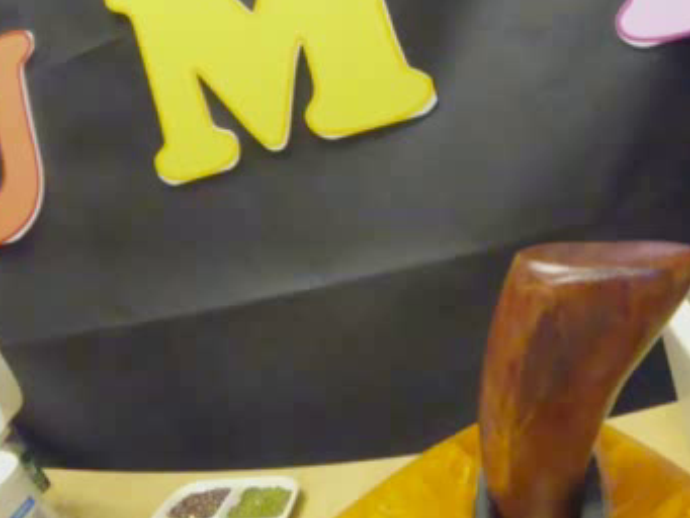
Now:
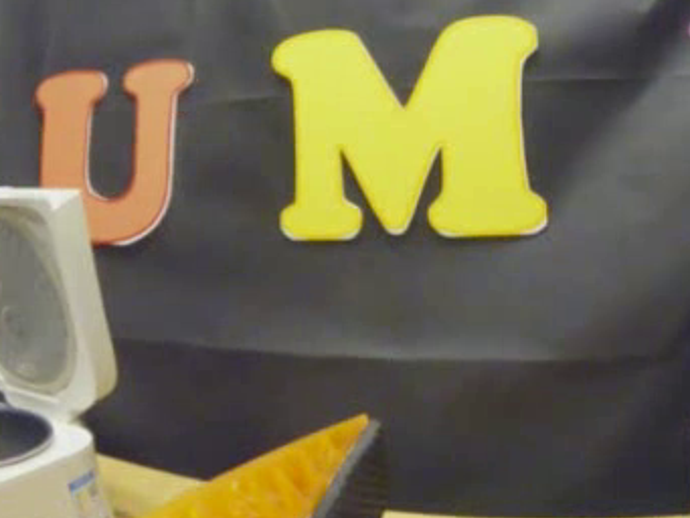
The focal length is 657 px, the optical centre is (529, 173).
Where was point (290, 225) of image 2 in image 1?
[167, 170]
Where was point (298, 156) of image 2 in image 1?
[156, 93]
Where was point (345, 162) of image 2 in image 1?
[205, 86]
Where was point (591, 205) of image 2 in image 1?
[481, 68]
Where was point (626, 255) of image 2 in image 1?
[534, 120]
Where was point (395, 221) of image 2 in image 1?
[273, 136]
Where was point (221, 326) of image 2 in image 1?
[132, 298]
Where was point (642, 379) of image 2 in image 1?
hidden
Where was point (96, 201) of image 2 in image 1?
out of view
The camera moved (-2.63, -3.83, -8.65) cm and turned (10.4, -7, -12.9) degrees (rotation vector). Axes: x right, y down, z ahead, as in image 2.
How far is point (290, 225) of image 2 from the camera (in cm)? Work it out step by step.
Same point in image 1: (167, 170)
Lens distortion: too large to triangulate
Depth by eye ~ 79.9 cm
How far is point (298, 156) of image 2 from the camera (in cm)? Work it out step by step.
Same point in image 1: (156, 93)
Lens distortion: too large to triangulate
Depth by eye ~ 80.4 cm
